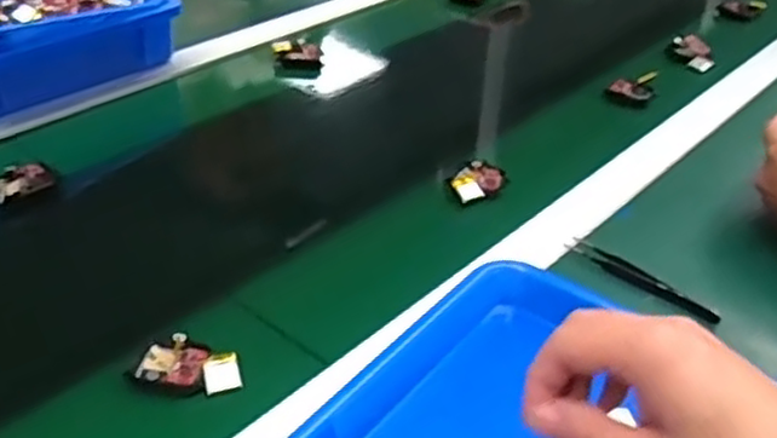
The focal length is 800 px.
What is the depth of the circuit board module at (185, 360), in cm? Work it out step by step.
Edge pixels: (144, 352), (242, 386)
True size across the view ~ 6.2 cm
Apparent size = sqrt((242 - 144)**2 + (386 - 352)**2) = 104 px
Depth = focal length * true size / apparent size = 800 * 6.2 / 104 = 47.7 cm
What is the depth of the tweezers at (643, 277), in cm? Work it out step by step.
Edge pixels: (573, 242), (719, 323)
True size across the view ~ 11.7 cm
Apparent size = sqrt((719 - 573)**2 + (323 - 242)**2) = 167 px
Depth = focal length * true size / apparent size = 800 * 11.7 / 167 = 56.0 cm
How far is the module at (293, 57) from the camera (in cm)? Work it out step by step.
Edge pixels: (273, 53), (322, 54)
True size across the view ~ 5.3 cm
Apparent size = sqrt((322 - 273)**2 + (54 - 53)**2) = 49 px
Depth = focal length * true size / apparent size = 800 * 5.3 / 49 = 86.5 cm
